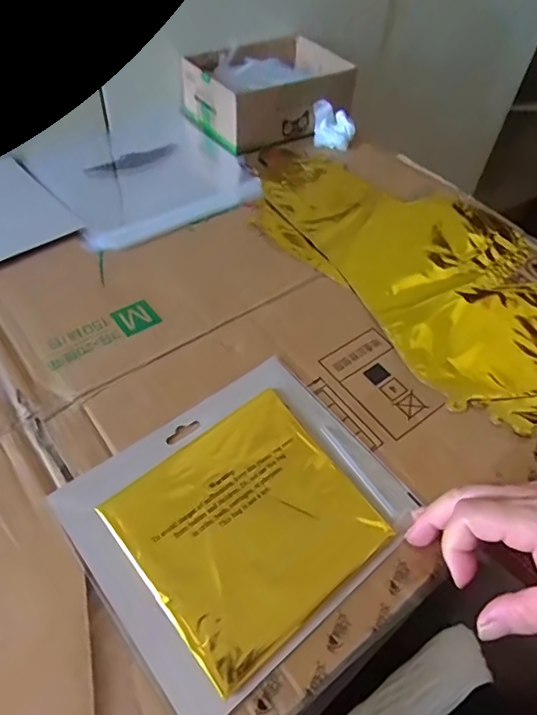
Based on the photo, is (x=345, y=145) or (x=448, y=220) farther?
(x=345, y=145)

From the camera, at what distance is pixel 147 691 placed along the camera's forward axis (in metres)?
0.273

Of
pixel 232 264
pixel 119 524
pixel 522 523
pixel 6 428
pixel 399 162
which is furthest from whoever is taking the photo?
pixel 399 162

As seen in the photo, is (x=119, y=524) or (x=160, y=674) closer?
(x=160, y=674)

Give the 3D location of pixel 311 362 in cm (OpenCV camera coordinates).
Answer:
(3.6, 0.4, 41.7)

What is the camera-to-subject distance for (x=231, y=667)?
0.279 metres

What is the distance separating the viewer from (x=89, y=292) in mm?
454

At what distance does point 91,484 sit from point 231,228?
0.296m

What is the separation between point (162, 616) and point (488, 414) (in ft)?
0.907

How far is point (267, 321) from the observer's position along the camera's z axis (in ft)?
1.430

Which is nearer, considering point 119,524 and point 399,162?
point 119,524

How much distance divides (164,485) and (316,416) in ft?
0.401

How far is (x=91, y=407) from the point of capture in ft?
1.231

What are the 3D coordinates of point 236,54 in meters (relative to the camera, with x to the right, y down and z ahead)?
(-0.041, -0.393, 0.656)

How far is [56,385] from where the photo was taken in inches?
15.14

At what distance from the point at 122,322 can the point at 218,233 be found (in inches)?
5.79

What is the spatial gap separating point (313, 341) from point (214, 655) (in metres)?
0.243

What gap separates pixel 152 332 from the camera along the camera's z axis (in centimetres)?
42.3

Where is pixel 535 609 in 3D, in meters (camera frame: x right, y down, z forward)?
(0.138, 0.130, 0.260)

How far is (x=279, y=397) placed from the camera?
387mm

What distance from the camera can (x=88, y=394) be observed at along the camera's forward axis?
0.382 meters

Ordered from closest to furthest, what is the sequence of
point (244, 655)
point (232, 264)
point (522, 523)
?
point (522, 523) < point (244, 655) < point (232, 264)

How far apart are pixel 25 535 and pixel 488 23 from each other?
140.0cm
